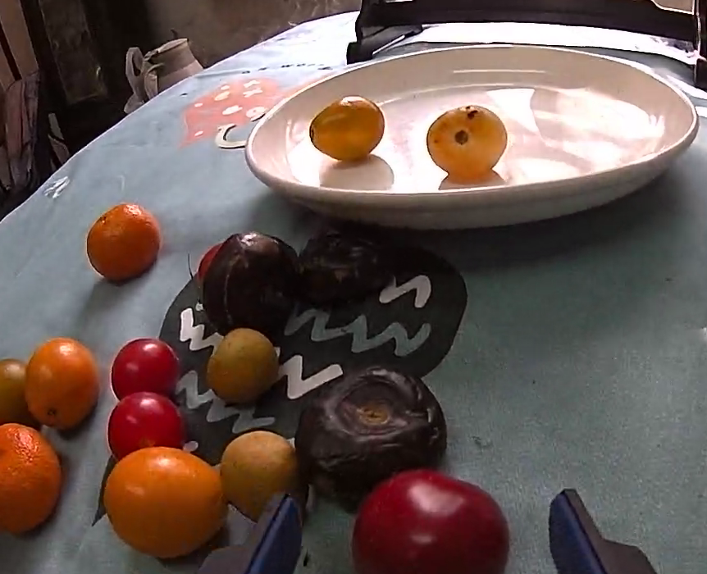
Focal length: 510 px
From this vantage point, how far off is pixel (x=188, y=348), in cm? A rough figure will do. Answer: It's 22cm away.
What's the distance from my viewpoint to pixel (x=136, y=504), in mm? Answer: Roughly 127mm from the viewpoint.
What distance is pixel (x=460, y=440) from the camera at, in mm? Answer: Roughly 148mm from the viewpoint.
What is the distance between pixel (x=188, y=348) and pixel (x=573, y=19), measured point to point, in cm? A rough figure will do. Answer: Somewhere around 46cm.
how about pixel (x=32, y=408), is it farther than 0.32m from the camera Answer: No.
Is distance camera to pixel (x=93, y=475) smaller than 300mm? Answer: Yes.
